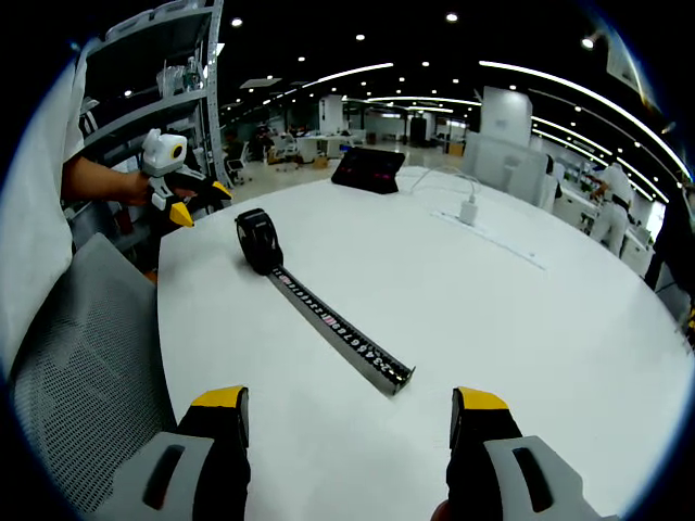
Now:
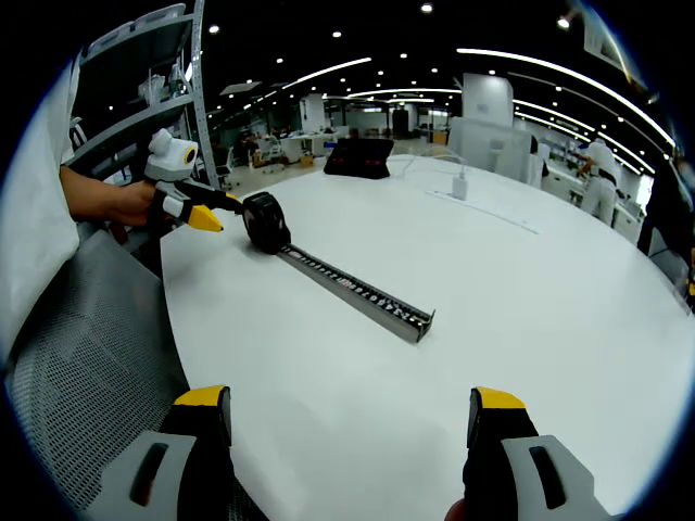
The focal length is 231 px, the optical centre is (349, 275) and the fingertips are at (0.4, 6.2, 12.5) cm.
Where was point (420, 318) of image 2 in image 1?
[400, 371]
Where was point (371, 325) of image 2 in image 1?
[350, 371]
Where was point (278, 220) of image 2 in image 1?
[270, 241]
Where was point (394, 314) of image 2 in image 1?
[374, 363]
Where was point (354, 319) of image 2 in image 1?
[333, 362]
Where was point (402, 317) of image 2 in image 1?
[381, 368]
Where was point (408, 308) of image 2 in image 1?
[389, 359]
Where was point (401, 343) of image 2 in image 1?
[377, 394]
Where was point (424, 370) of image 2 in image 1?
[395, 425]
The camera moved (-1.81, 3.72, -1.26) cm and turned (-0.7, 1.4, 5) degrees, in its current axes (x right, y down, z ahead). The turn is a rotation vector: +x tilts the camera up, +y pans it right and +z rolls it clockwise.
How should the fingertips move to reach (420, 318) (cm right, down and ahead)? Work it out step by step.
In image 1: (400, 371)
Lens distortion: too large to triangulate
Depth by eye ≈ 19.7 cm
Right of the camera ≈ 6.3 cm
Down from the camera ≈ 3.8 cm
Offset = (right, down, depth) - fingertips = (6.3, 3.8, 19.7) - (0.4, 6.2, 12.5) = (5.9, -2.4, 7.2) cm
If I closed now, would that point be between the fingertips? no
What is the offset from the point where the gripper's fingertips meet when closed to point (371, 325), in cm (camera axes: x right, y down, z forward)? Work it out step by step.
In image 1: (350, 371)
Lens distortion: too large to triangulate
Depth by eye ≈ 20.8 cm
Right of the camera = (x - centre x) * depth / focal length = (371 - 349) * 20.8 / 231 = 2.0 cm
Down from the camera = (y - centre y) * depth / focal length = (325 - 275) * 20.8 / 231 = 4.5 cm
Offset = (right, down, depth) - fingertips = (2.0, 4.5, 20.8) - (0.4, 6.2, 12.5) = (1.6, -1.7, 8.3) cm
If I closed now, would that point be between the fingertips? no
